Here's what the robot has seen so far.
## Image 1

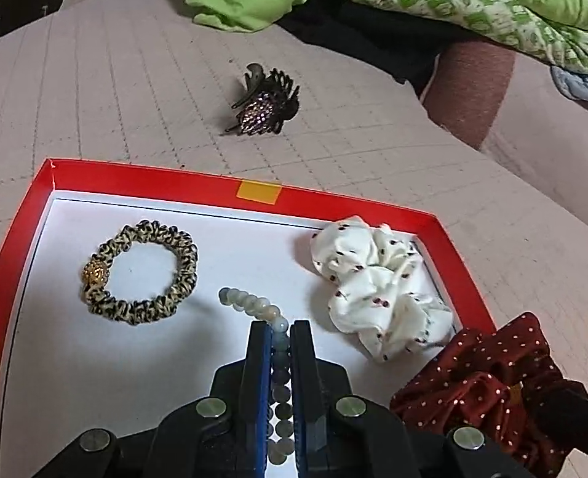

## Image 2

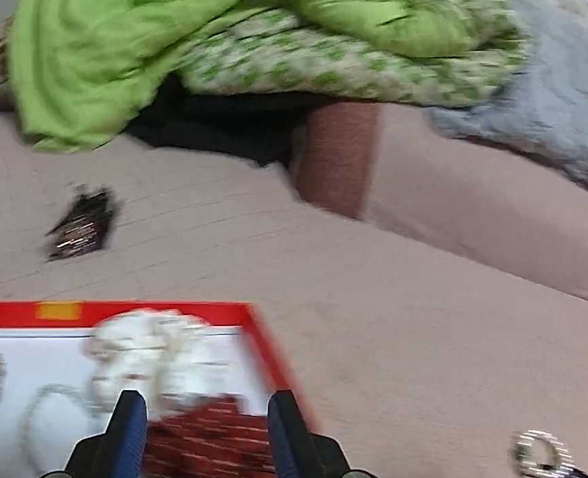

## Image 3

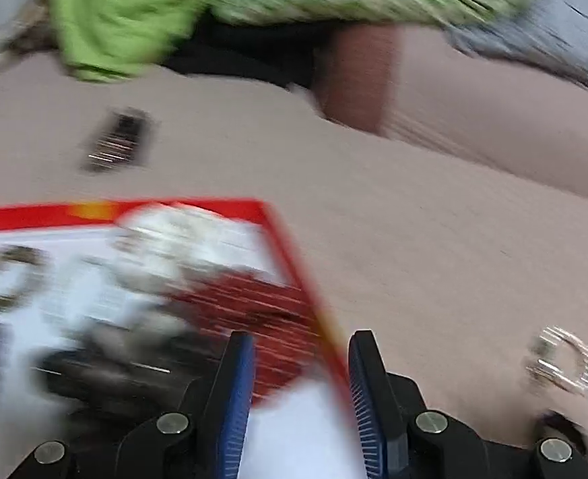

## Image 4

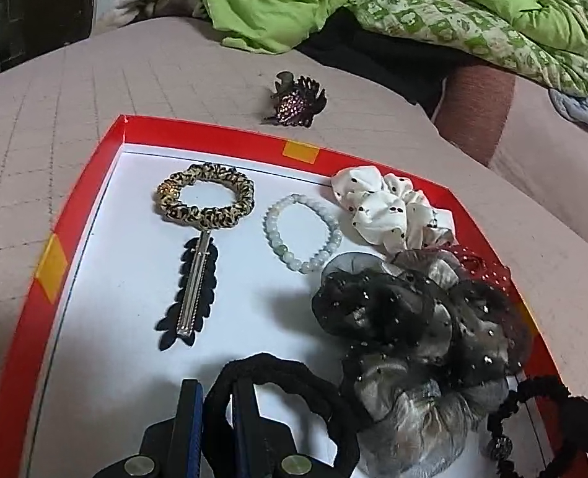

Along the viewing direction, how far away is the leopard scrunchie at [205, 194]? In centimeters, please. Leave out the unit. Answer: 21.9
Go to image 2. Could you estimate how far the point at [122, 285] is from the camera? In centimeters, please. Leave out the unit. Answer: 31.4
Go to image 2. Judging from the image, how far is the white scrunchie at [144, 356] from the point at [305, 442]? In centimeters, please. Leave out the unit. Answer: 16.0
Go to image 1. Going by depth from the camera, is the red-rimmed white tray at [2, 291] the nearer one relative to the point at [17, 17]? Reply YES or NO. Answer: YES.
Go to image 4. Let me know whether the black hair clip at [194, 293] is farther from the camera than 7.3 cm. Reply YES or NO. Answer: YES.
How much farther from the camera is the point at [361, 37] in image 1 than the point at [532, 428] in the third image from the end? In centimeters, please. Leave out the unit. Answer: 18.7
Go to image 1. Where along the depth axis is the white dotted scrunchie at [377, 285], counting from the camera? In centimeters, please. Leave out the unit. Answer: 19.2
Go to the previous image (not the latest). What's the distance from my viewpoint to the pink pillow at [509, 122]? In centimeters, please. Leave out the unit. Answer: 59.1
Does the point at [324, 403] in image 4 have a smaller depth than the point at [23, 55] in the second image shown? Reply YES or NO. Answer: YES.
